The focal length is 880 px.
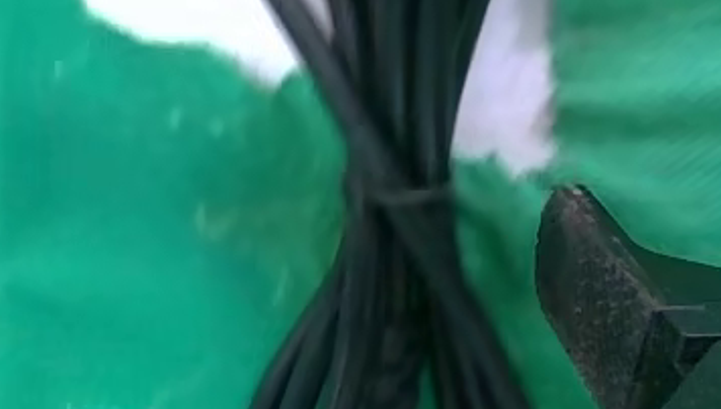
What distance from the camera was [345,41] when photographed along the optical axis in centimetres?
17.7

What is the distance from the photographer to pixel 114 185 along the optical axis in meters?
0.206

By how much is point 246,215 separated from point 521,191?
0.060 meters

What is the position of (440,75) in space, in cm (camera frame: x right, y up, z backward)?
(1.5, 2.5, -17.6)

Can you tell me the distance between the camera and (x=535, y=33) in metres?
0.185

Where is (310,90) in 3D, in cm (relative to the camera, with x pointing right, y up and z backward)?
(-1.1, 2.5, -19.5)

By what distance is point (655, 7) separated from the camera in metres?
0.180

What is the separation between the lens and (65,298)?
0.215 meters

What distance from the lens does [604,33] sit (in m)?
0.183

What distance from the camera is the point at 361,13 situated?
0.579 ft

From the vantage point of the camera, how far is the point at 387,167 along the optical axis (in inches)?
6.89

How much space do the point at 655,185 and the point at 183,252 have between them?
0.103 m

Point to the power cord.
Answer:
[395,179]
